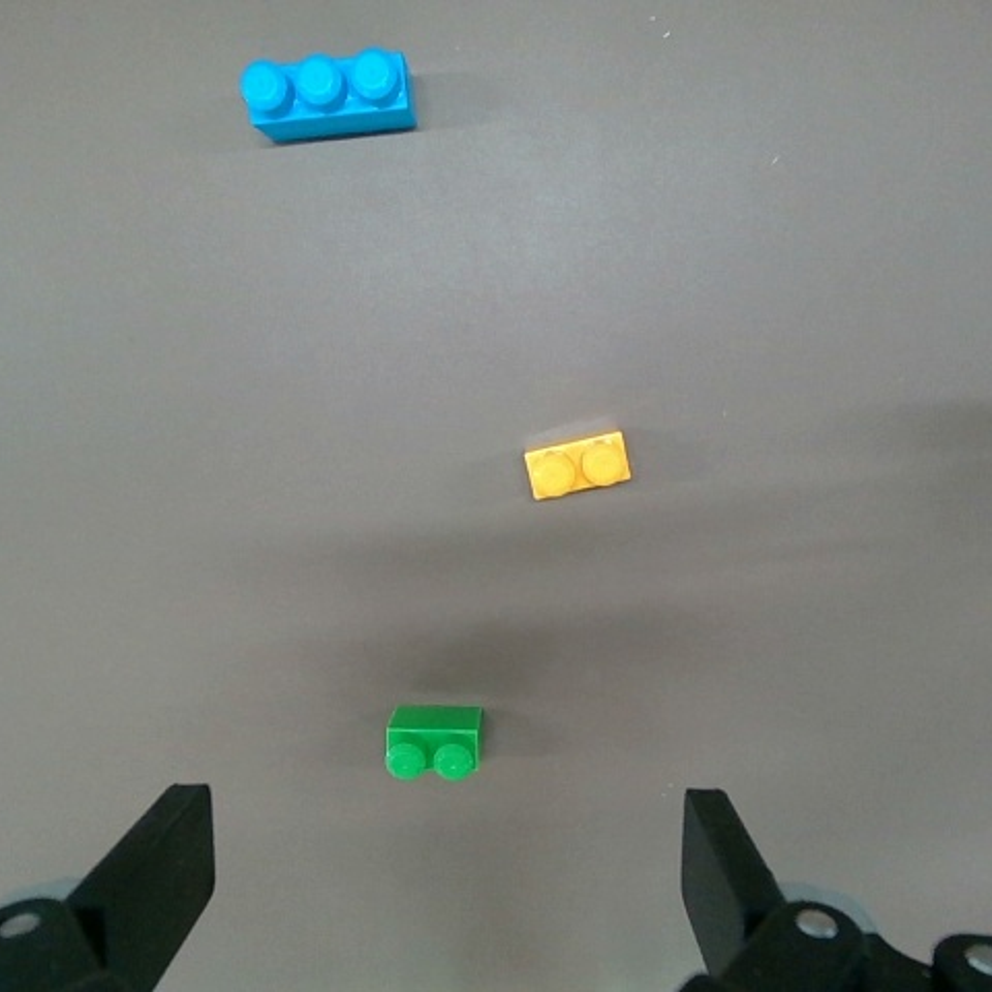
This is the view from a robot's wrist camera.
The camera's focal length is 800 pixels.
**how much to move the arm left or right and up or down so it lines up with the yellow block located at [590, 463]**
0.063 m to the right, 0.058 m up

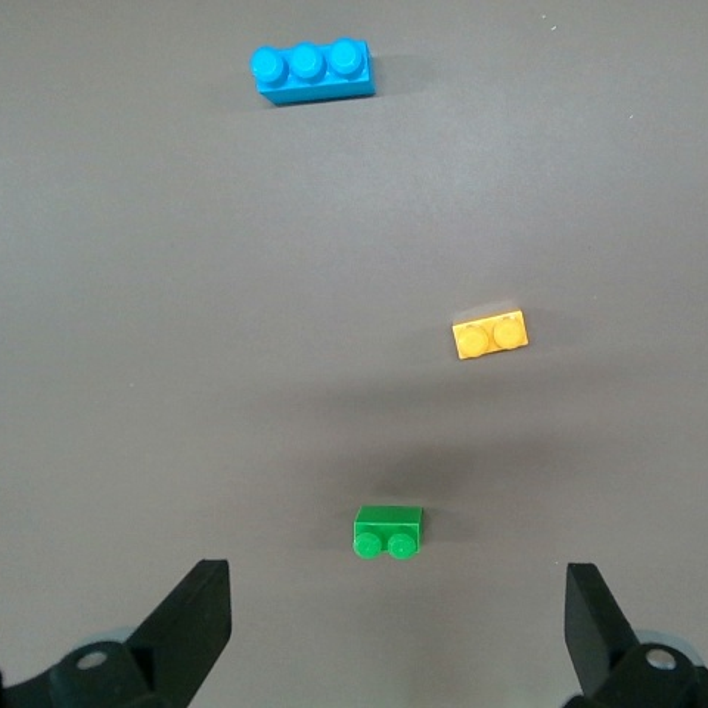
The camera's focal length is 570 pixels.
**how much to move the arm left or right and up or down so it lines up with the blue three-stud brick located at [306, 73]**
0.095 m to the left, 0.266 m up

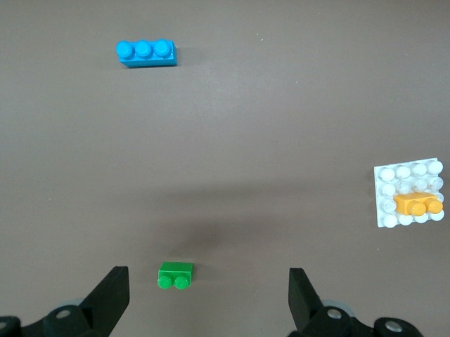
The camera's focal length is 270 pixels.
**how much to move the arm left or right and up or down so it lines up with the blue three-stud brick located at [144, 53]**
0.128 m to the left, 0.234 m up

